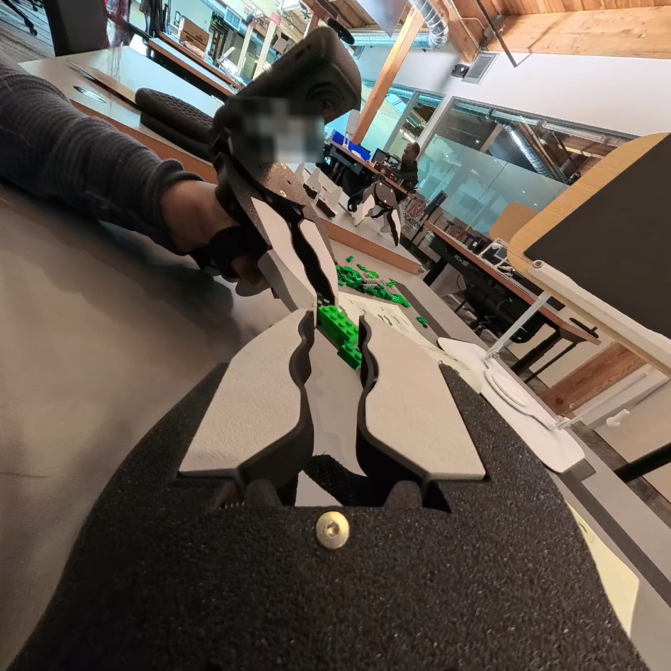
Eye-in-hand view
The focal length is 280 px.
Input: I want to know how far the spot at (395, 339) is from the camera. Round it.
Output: Roughly 11 cm from the viewpoint.
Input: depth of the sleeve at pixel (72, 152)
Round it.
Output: 21 cm, roughly.
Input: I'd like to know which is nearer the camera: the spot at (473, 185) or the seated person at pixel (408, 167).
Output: It's the seated person at pixel (408, 167).
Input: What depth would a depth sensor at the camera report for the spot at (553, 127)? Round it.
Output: It's roughly 360 cm from the lens.
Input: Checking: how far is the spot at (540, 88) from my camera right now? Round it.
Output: The depth is 371 cm.
